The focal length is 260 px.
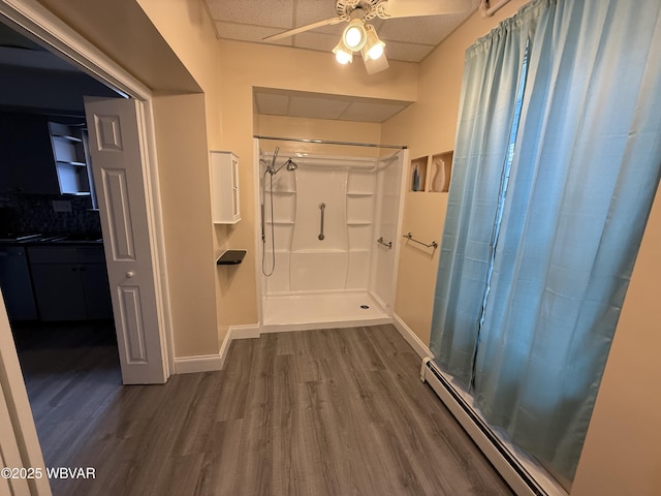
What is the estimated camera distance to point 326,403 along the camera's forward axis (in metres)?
1.82

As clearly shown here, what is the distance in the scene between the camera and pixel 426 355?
7.45ft

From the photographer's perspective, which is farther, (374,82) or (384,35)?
(374,82)

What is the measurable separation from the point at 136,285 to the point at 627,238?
2.53 m

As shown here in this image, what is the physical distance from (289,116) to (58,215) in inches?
111

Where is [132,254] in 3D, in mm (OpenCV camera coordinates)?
(-1327, 45, 1738)

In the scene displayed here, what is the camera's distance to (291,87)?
7.14ft

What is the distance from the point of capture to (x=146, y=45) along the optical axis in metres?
1.18

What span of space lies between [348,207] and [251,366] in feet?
7.69

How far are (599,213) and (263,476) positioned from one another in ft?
6.31

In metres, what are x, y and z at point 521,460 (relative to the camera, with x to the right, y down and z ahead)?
(0.95, 1.05, 1.29)

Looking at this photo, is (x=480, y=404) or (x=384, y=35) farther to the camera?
(x=384, y=35)

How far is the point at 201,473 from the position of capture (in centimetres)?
135

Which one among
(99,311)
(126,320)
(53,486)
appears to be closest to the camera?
(53,486)

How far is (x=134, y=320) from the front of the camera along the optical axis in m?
1.83

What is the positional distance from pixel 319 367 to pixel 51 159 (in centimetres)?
331

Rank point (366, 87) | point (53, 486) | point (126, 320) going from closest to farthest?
1. point (53, 486)
2. point (126, 320)
3. point (366, 87)

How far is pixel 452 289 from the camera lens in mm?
1787

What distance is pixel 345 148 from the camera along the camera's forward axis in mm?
3400

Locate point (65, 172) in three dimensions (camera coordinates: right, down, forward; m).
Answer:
(-2.75, -0.79, 2.69)

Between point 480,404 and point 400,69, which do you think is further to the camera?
point 400,69

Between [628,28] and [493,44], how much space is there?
69 cm

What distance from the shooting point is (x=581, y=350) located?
1038 millimetres
